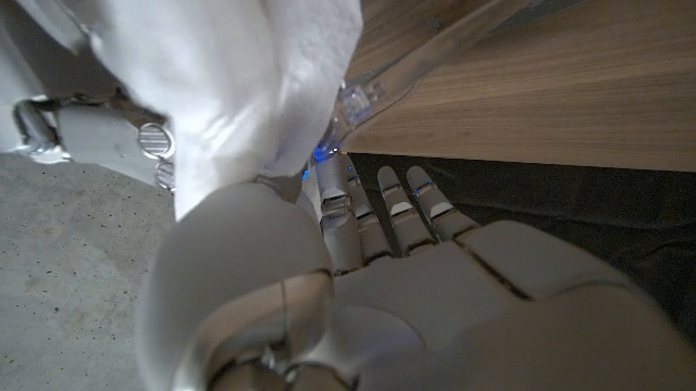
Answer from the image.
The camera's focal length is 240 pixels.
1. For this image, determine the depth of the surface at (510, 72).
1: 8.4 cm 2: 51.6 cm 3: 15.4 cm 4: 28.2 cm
4
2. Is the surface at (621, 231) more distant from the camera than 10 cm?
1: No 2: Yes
2
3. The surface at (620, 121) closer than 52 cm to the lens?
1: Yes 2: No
1
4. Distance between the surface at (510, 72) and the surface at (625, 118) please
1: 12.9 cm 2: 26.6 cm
1
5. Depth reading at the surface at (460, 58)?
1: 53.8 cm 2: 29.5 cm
2
